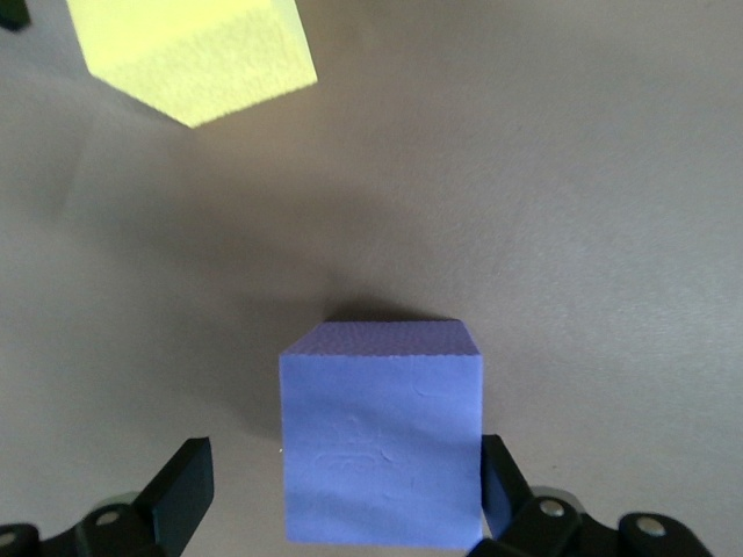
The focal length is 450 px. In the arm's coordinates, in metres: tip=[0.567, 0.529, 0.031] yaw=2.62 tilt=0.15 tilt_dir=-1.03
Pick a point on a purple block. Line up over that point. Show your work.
Purple block: pixel (381, 436)
Going straight down, the gripper lands at: (344, 443)
Offset right in the picture ≈ 0.017 m
Offset up in the picture ≈ 0.014 m
Picture right, in the arm's axes = (cos(yaw), sin(yaw)) = (cos(2.62), sin(2.62)) = (-0.867, 0.498)
Picture up, in the arm's axes = (-sin(yaw), cos(yaw)) = (-0.498, -0.867)
Move = offset right * picture right + offset up * picture up = 0.017 * (-0.867, 0.498) + 0.014 * (-0.498, -0.867) = (-0.022, -0.004) m
Goal = tip + move = (0.567, 0.529) + (-0.022, -0.004) = (0.545, 0.525) m
Distance to move = sqrt((-0.022)^2 + (-0.004)^2) = 0.022 m
Lined up to begin with (within 0.02 m)? 0.022 >= 0.02, so no
